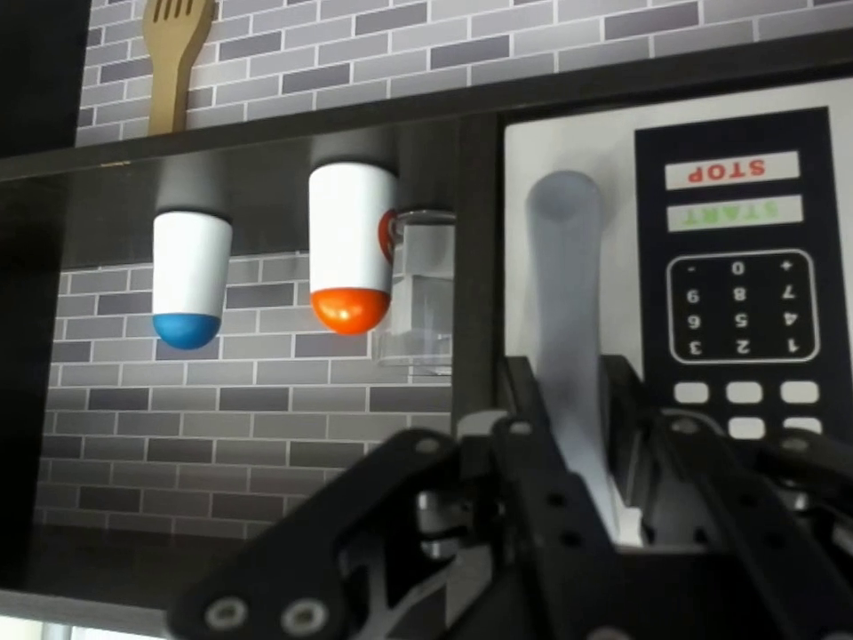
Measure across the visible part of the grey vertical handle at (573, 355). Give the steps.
Real size ≈ 1.7 cm
Endpoints: (530, 358), (600, 354)
Apparent size = √((600 - 530)² + (358 - 354)²) = 70 px
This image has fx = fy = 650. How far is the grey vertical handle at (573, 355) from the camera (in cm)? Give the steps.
Depth = focal length × real size / apparent size = 650 × 1.7 / 70 = 15.8 cm
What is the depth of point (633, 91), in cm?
18.6
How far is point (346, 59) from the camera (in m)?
0.362
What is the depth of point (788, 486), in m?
0.117
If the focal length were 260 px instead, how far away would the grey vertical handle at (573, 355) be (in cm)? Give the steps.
Depth = focal length × real size / apparent size = 260 × 1.7 / 70 = 6.3 cm
